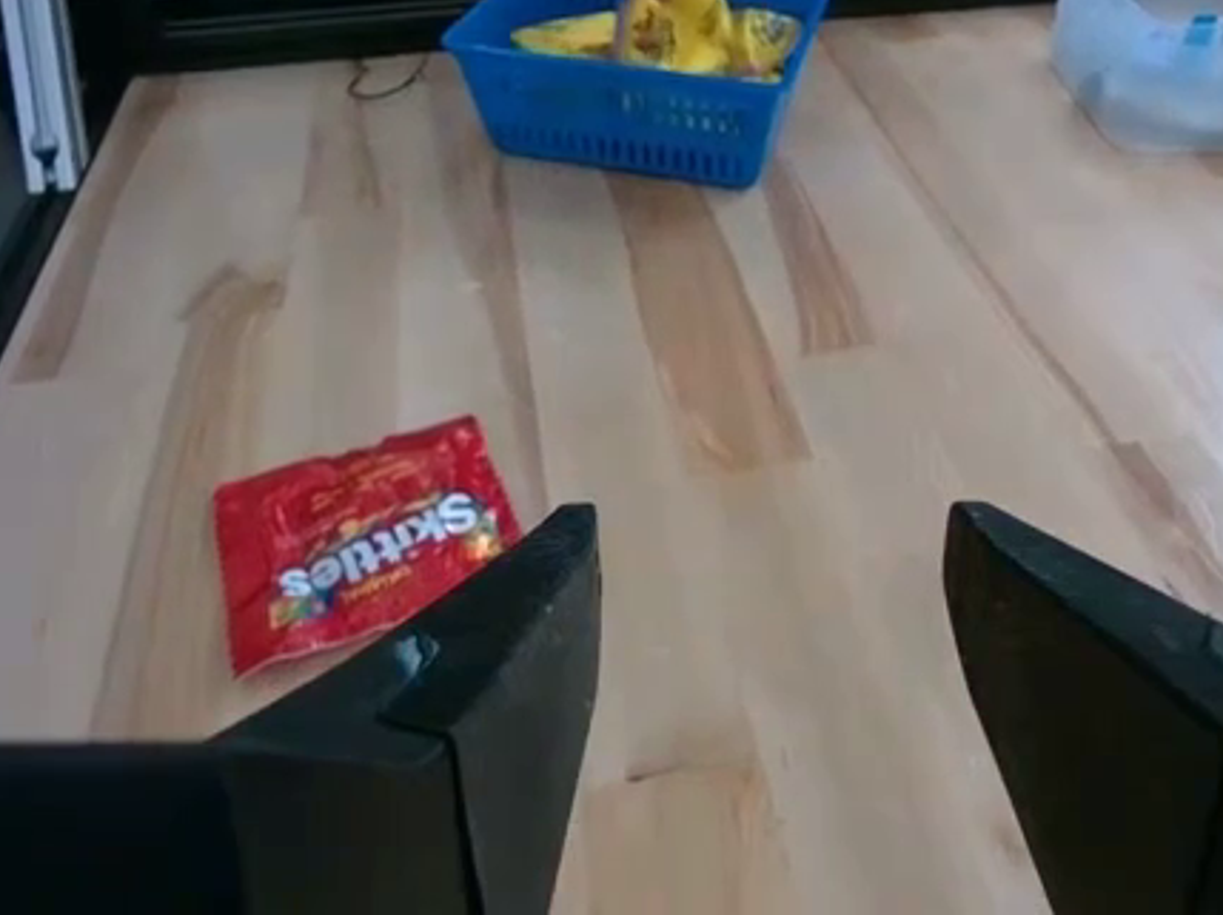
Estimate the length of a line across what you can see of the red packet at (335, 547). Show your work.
Actual span: about 8.2 cm
Edges: (222, 583), (503, 496)
Span in the image = sqrt((503 - 222)^2 + (583 - 496)^2) = 294 px
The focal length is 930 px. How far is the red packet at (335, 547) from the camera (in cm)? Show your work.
Distance from the camera = focal length * actual span / span in the image = 930 * 8.2 / 294 = 25.9 cm
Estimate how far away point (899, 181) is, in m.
0.427
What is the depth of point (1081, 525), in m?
0.287
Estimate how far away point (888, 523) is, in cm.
28.7
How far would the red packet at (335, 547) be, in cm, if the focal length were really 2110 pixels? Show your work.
Distance from the camera = focal length * actual span / span in the image = 2110 * 8.2 / 294 = 58.9 cm
